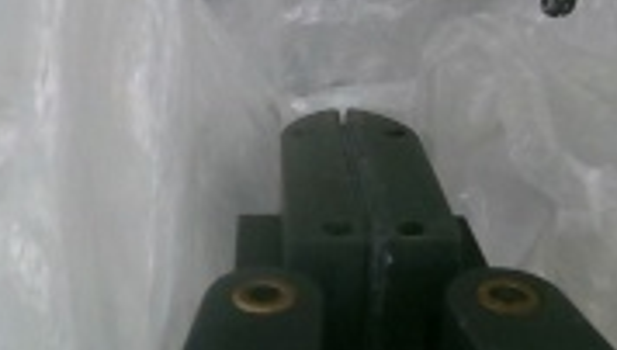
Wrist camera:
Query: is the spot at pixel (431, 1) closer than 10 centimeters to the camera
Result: no
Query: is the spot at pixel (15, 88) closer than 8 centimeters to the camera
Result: no
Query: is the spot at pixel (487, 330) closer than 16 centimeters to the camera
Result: yes
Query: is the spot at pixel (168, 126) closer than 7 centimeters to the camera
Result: no
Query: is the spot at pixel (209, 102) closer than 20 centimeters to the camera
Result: yes
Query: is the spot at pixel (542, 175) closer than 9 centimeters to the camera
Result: no
